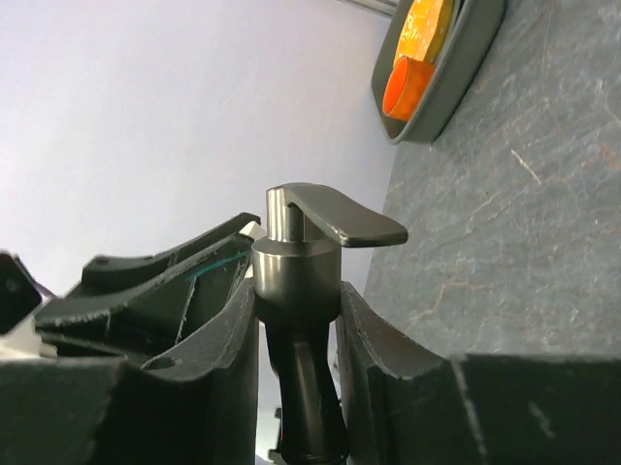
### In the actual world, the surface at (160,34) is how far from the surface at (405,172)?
approximately 54.4cm

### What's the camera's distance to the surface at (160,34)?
approximately 73.5cm

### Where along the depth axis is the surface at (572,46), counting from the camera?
approximately 35.1cm

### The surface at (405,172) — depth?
approximately 67.7cm

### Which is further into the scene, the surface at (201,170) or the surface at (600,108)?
the surface at (201,170)

